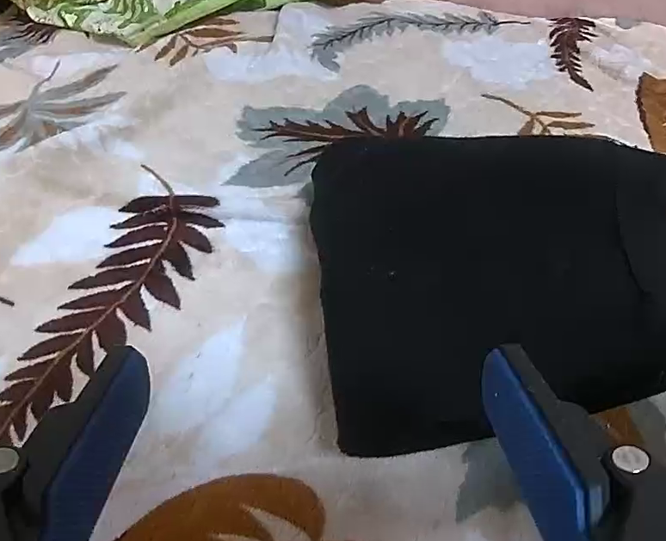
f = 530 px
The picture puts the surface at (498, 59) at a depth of 42.4 centimetres.
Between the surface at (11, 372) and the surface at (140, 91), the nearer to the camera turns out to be the surface at (11, 372).
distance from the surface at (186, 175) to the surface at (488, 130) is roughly 21.0 centimetres
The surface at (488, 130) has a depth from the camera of 35.7 centimetres.
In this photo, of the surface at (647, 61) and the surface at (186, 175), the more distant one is the surface at (647, 61).
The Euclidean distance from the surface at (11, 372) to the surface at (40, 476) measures 17.7 centimetres.
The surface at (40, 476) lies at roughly 7.1 centimetres from the camera.
